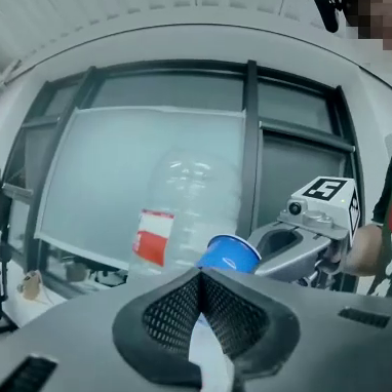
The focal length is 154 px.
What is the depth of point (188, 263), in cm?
29.5
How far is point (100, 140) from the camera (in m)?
1.142
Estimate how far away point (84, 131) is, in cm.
118.0
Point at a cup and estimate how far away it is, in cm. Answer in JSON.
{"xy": [231, 252], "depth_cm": 14.5}
